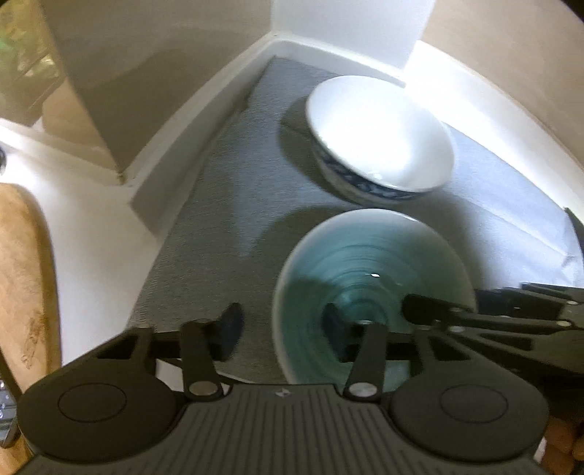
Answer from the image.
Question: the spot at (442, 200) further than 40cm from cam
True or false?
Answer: false

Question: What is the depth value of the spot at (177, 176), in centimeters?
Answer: 18.3cm

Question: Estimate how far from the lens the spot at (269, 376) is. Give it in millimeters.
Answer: 150mm

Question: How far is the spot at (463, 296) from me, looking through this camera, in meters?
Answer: 0.139m

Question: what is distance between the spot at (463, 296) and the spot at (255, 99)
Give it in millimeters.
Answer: 229mm

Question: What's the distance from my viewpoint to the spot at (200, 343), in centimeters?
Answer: 8.4cm

